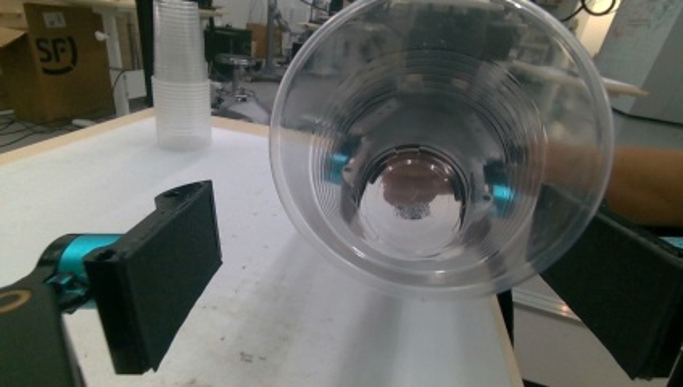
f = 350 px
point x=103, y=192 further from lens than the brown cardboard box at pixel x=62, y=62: No.
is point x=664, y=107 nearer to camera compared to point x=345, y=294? No.
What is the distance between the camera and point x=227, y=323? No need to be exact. The picture puts point x=227, y=323 at a depth of 0.2 meters.
